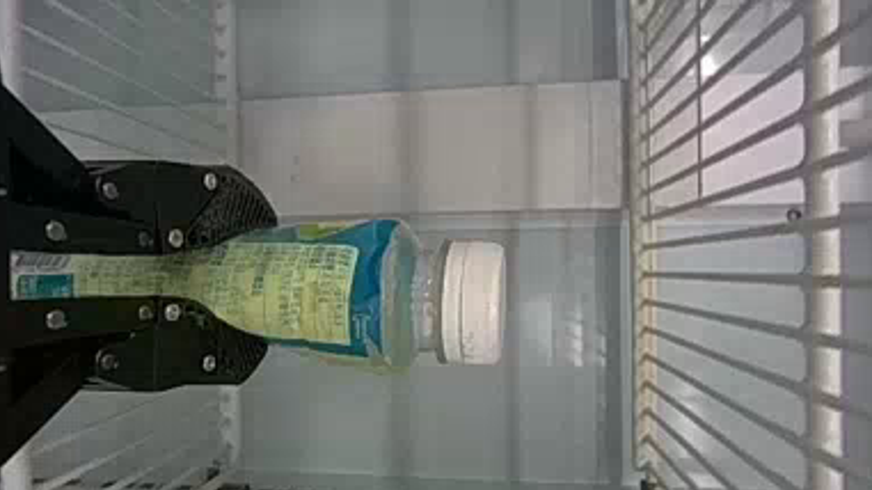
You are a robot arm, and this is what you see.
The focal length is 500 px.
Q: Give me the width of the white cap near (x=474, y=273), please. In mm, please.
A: Close to 19 mm.
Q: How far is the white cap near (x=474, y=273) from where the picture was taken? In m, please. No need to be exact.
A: Roughly 0.15 m.
